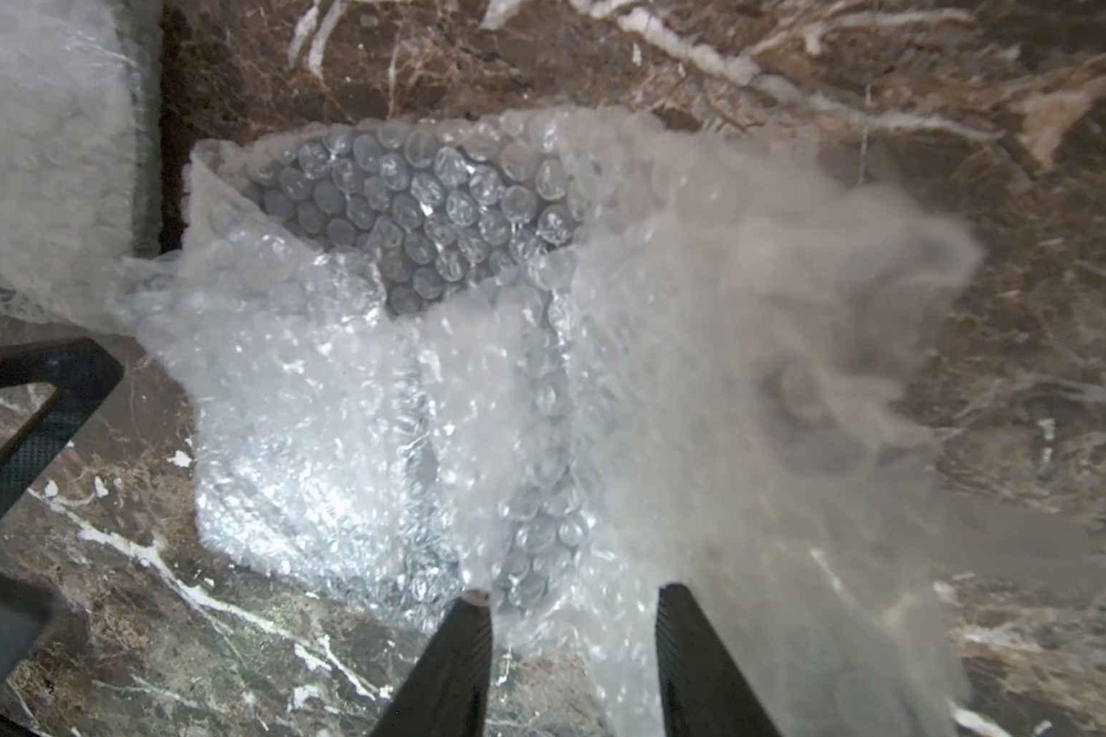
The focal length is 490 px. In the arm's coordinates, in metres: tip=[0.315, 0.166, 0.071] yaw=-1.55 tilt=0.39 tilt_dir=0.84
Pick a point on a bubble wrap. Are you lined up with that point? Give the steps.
Bubble wrap: at (19, 15)
Where the gripper would land: (631, 468)
Gap right in the image ≈ -0.183 m
Gap up in the image ≈ 0.128 m
Image right, in the arm's axes = (cos(yaw), sin(yaw)) = (cos(-1.55), sin(-1.55)) = (0.021, -1.000)
Image up, in the arm's axes = (-sin(yaw), cos(yaw)) = (1.000, 0.021)
Move = gap right * image right + gap up * image up = -0.183 * (0.021, -1.000) + 0.128 * (1.000, 0.021) = (0.124, 0.186) m
Goal = tip + move = (0.315, 0.166) + (0.124, 0.186) = (0.439, 0.352) m
Distance to move = sqrt(0.124^2 + 0.186^2) = 0.224 m
Lined up (within 0.02 m)? 0.224 >= 0.02, so no
